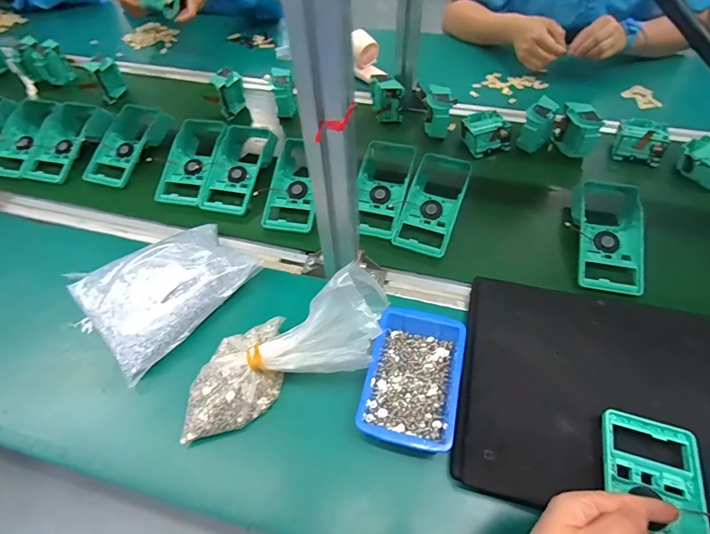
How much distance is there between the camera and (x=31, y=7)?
1.124 meters

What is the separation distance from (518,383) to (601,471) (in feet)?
0.351

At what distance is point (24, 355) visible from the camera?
1.688 ft

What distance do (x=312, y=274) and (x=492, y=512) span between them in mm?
352

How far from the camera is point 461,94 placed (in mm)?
820

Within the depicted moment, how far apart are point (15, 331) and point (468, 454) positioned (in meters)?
0.594

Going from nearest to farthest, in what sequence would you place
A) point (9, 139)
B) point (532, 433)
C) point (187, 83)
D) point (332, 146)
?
1. point (332, 146)
2. point (532, 433)
3. point (9, 139)
4. point (187, 83)

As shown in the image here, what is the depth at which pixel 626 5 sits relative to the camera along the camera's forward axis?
837mm

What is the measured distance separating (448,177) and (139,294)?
499mm

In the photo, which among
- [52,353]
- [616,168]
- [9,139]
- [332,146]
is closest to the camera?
[332,146]

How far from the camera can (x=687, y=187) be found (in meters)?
0.661

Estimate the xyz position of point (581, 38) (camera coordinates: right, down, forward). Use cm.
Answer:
(45.2, -45.5, 79.1)

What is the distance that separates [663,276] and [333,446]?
51.3 cm

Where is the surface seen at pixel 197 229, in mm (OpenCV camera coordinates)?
(-235, -56, 591)

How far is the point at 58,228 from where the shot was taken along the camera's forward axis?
2.121 ft

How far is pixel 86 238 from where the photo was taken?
63.1cm

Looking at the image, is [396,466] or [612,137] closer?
[396,466]

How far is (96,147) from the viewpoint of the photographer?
0.732 metres

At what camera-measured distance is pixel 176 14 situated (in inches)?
33.67

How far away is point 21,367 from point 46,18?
118.1cm

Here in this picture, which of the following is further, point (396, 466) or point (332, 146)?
point (396, 466)

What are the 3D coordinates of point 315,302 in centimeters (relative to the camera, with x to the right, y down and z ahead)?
(-4.2, 3.8, 42.3)

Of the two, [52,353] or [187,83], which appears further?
[187,83]
